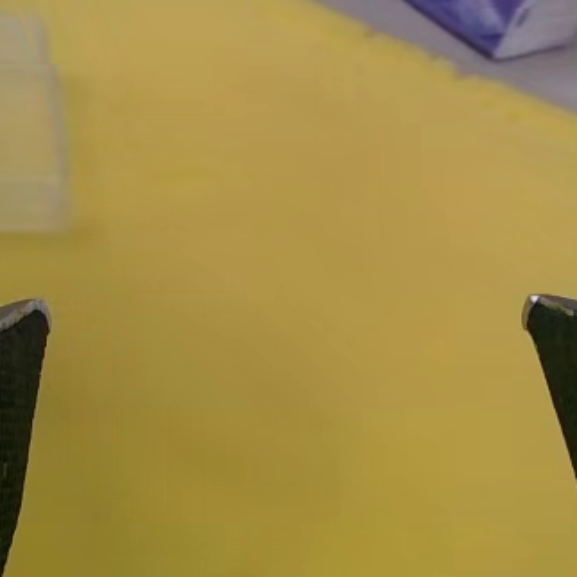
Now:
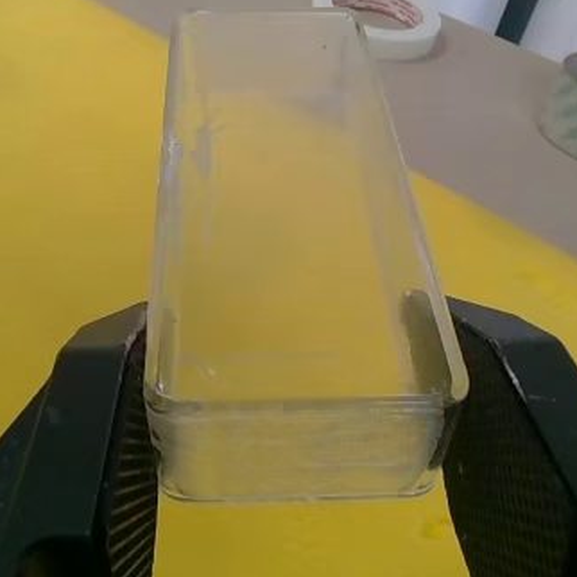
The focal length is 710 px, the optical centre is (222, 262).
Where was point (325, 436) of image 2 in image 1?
moved
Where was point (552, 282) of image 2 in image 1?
[290, 15]
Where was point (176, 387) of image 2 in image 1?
moved
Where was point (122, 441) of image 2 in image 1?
on the gripper
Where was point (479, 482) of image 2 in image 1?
on the gripper
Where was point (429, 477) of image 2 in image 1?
on the gripper
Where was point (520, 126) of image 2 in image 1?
out of view
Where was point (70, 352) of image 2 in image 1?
on the gripper
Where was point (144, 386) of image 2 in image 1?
on the gripper
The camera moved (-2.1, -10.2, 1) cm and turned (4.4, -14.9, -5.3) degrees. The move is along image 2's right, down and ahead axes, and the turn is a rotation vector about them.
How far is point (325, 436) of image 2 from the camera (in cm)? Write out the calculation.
Same point in image 1: it moved, so can't triangulate
Depth ≈ 7.5 cm
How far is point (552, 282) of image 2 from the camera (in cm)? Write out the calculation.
Same point in image 1: (290, 15)
Lens distortion: small
With the camera's turn undone = (290, 15) rotated by (-4.4, 14.9, 5.3) degrees = (503, 77)
Shift in y = 77 - 282 = -205 px
Pixels from centre = 77 - 262 = -185 px
Depth = (focal length * move down - pixels from centre * move ahead) / shift = (710 * (-10.2) - (-185) * 1) / (-205) = (-7242 - (-185)) / (-205) = -7057 / (-205) = 34.4 cm
